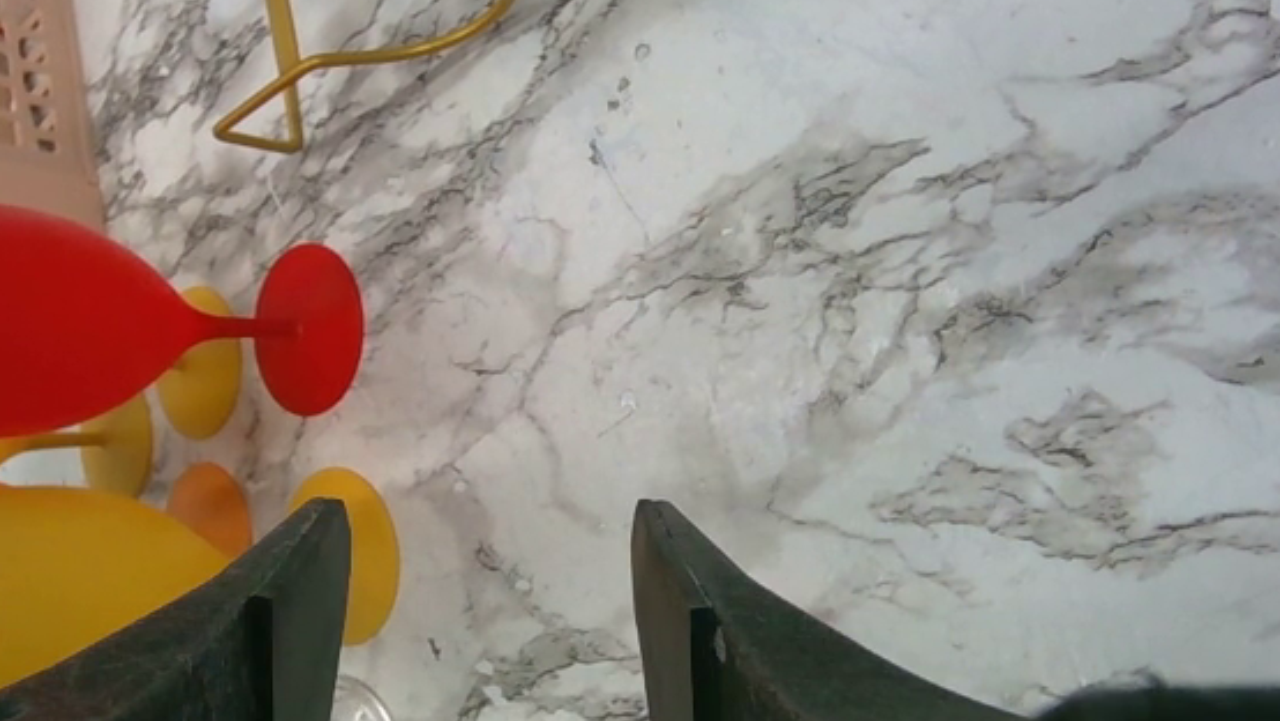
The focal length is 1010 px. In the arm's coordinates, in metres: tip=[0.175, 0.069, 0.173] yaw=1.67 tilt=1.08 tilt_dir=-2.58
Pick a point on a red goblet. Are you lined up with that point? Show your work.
Red goblet: pixel (10, 324)
Spot straight below the gripper: (905, 476)
Offset right in the image ≈ -0.219 m
Offset up in the image ≈ 0.048 m
Image right, in the arm's axes = (cos(yaw), sin(yaw)) = (cos(1.67), sin(1.67)) = (-0.099, 0.995)
Image up, in the arm's axes = (-sin(yaw), cos(yaw)) = (-0.995, -0.099)
Move = offset right × image right + offset up × image up = -0.219 × (-0.099, 0.995) + 0.048 × (-0.995, -0.099) = (-0.026, -0.223) m
New position = tip + move = (0.175, 0.069) + (-0.026, -0.223) = (0.149, -0.154) m
Length of the move = √((-0.026)² + (-0.223)²) = 0.225 m
Lined up (within 0.02 m)? 0.225 ≥ 0.02, so no
